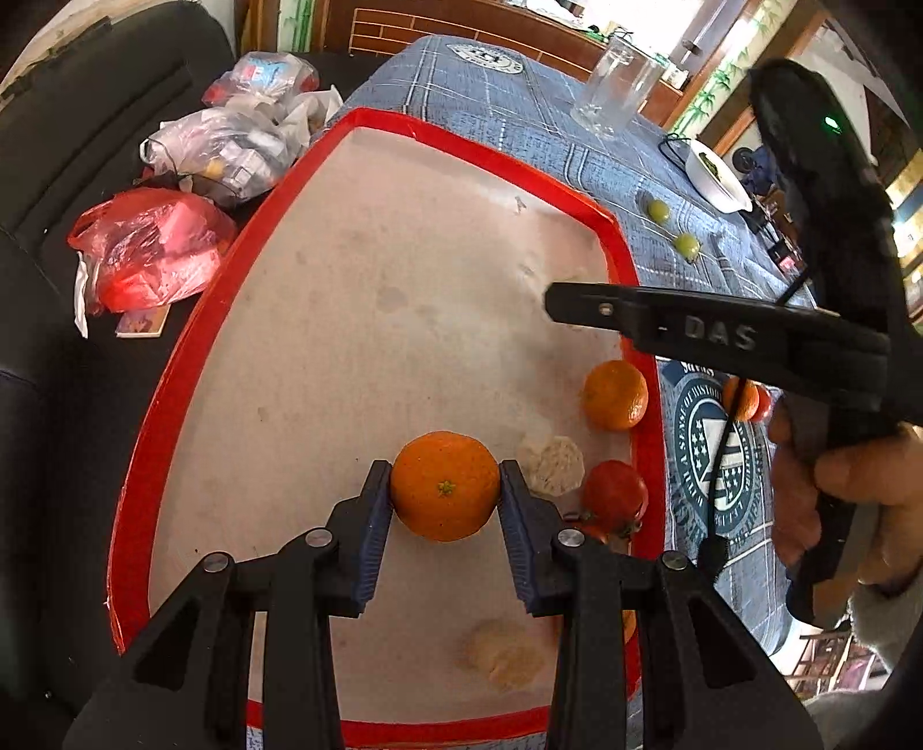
**Question:** Planning a pinch grasp on the orange at pixel column 443, row 475: how wide is it? (Unit: meters) Leave out the unit.
**Answer:** 0.033

**Question:** Which lies at the greater depth: the red-rimmed tray or the red cherry tomato at pixel column 613, row 488?
**Answer:** red cherry tomato

